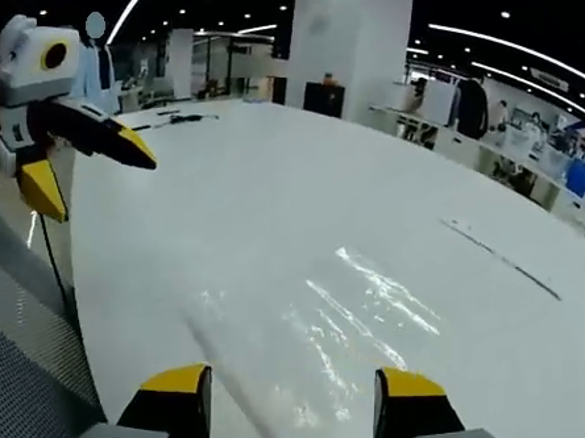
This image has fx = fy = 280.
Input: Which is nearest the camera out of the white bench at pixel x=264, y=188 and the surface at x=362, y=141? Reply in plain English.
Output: Closer: the white bench at pixel x=264, y=188
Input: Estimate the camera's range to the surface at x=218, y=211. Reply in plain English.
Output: The camera is 43.6 cm from the surface at x=218, y=211.
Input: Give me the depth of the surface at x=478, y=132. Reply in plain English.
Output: That's 179.1 cm.
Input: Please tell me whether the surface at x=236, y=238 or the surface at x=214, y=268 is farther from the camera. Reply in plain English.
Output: The surface at x=236, y=238.
